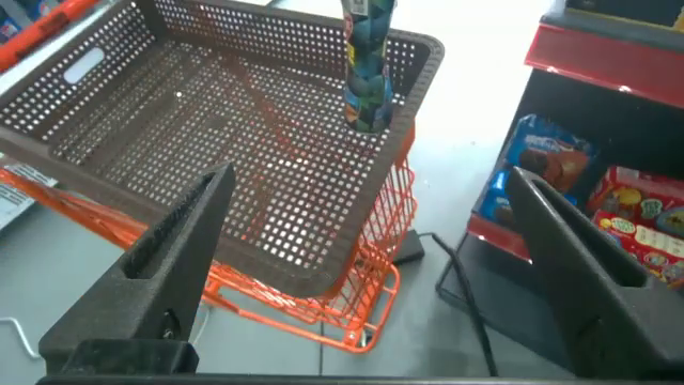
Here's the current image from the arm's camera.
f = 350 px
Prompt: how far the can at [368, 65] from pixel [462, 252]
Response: About 974 millimeters

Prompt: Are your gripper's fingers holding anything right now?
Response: No, there is nothing held between my gripper's fingers.

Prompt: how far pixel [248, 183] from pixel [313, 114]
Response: About 138 millimeters

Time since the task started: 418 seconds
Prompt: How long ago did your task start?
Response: My task started 418 seconds ago.

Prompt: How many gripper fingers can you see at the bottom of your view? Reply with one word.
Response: Two

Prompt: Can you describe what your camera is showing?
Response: My two dark gripper fingers are in front of a brown perforated basket on an orange wire frame, with a patterned cylindrical container in the basket and packaged snacks on a shelf to the right.

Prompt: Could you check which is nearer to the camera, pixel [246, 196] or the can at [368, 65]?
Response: The can at [368, 65]

